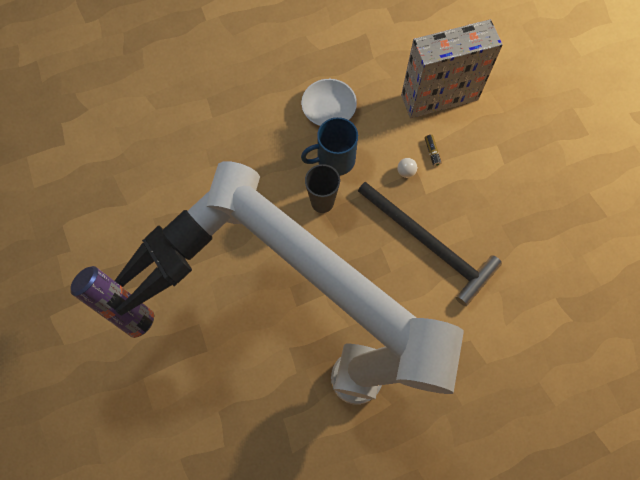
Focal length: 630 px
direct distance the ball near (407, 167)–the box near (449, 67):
0.2 meters
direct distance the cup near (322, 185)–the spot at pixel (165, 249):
0.4 meters
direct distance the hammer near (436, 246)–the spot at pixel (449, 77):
0.3 meters
